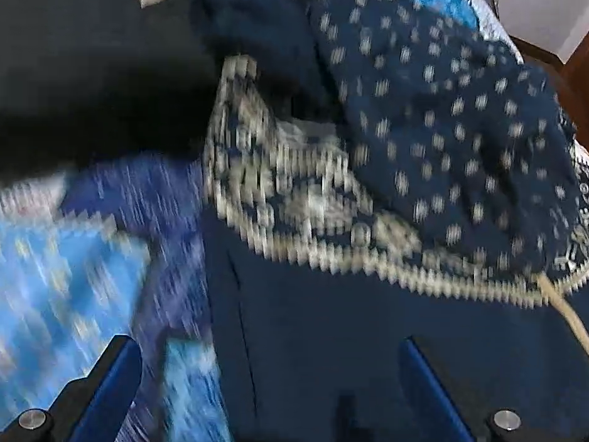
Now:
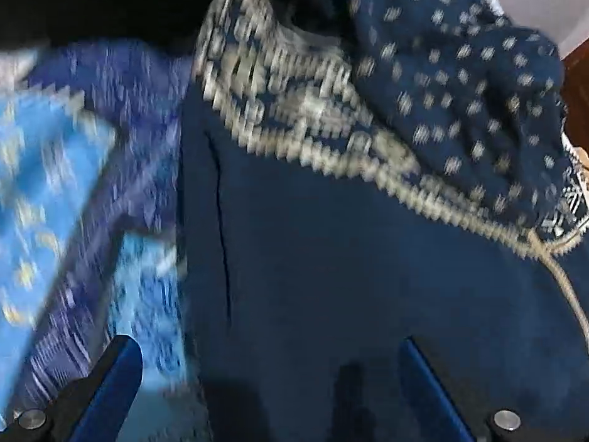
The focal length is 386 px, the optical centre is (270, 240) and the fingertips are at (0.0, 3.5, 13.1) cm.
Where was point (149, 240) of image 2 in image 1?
[190, 344]
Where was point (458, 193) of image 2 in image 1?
[461, 258]
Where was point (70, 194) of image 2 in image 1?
[117, 308]
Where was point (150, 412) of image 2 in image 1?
out of view
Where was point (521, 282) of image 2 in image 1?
[529, 335]
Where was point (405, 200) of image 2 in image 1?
[407, 284]
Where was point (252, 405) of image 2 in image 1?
out of view
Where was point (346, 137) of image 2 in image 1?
[349, 231]
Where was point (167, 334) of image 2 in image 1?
[213, 420]
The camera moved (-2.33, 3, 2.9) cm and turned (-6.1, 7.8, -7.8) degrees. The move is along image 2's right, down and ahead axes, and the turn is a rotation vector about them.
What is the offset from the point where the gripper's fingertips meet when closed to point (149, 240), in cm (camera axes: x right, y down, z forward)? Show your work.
In image 1: (190, 344)
Lens distortion: too large to triangulate
Depth ≈ 19.2 cm
Right of the camera ≈ -6.2 cm
Down from the camera ≈ 0.0 cm
From the fingertips = (right, down, depth) - fingertips = (-6.2, 0.0, 19.2) - (0.0, 3.5, 13.1) = (-6.2, -3.5, 6.1) cm
If I closed now, would that point be between the fingertips? no
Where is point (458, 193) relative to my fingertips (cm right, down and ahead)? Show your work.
In image 1: (461, 258)
Lens distortion: significant, but it mostly cancels in the depth
With the camera's turn undone = (461, 258) rotated by (6.1, -7.8, 7.8) degrees = (398, 238)
Shift in x = 398 - 458 = -60 px
Pixels from centre = 398 - 270 = 128 px
Depth = (focal length × move right - pixels from centre × move ahead) / shift = (386 × (-2.33) - 128 × 2.9) / (-60) = (-899.38 - 371.2) / (-60) = -1270.58 / (-60) = 21.2 cm
Right of the camera ≈ 11.4 cm
Down from the camera ≈ -2.8 cm
From the fingertips = (right, down, depth) - fingertips = (11.4, -2.8, 21.2) - (0.0, 3.5, 13.1) = (11.4, -6.3, 8.1) cm
If I closed now, would that point be between the fingertips? no
